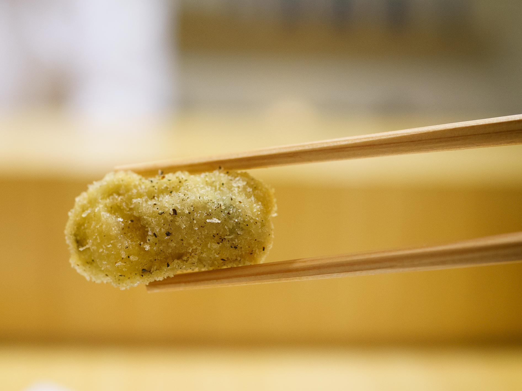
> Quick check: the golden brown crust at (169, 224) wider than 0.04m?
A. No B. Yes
A.
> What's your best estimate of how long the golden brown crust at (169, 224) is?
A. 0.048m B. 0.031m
A.
